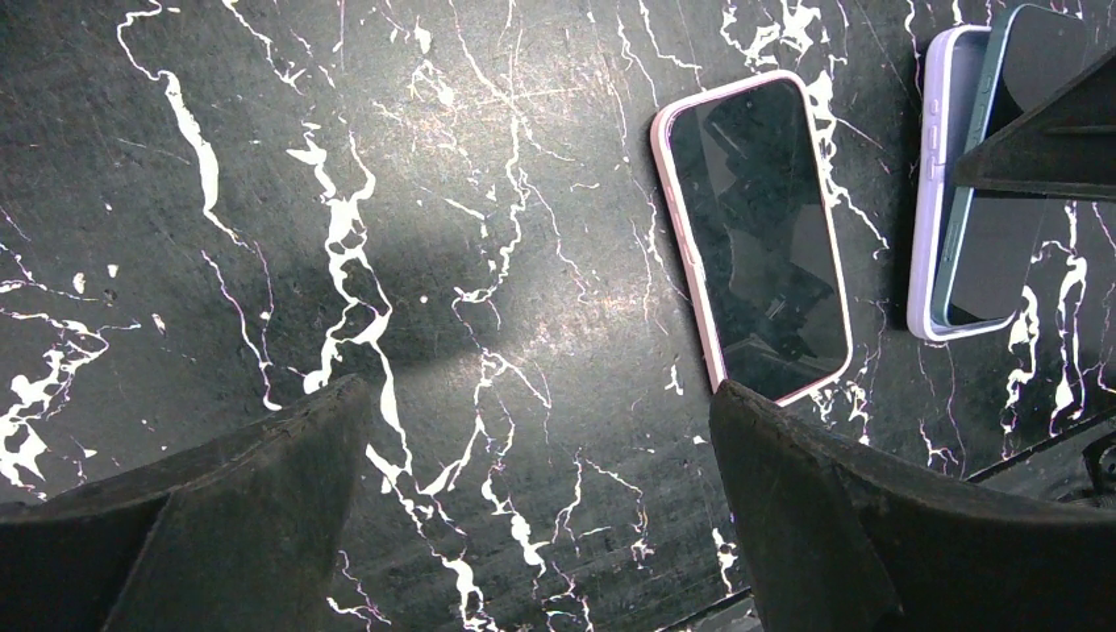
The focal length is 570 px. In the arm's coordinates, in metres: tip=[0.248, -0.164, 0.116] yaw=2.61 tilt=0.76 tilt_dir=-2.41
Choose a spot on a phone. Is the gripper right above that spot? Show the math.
Phone: pixel (733, 137)
Where the gripper would land: (478, 326)
Gap right in the image ≈ 0.110 m
Gap up in the image ≈ 0.081 m
Image right, in the arm's axes = (cos(yaw), sin(yaw)) = (cos(2.61), sin(2.61)) = (-0.862, 0.507)
Image up, in the arm's axes = (-sin(yaw), cos(yaw)) = (-0.507, -0.862)
Move = gap right × image right + gap up × image up = 0.110 × (-0.862, 0.507) + 0.081 × (-0.507, -0.862) = (-0.136, -0.014) m
Goal = tip + move = (0.248, -0.164) + (-0.136, -0.014) = (0.112, -0.178) m
Length of the move = √((-0.136)² + (-0.014)²) = 0.137 m
Lined up (within 0.02 m)? 0.137 ≥ 0.02, so no
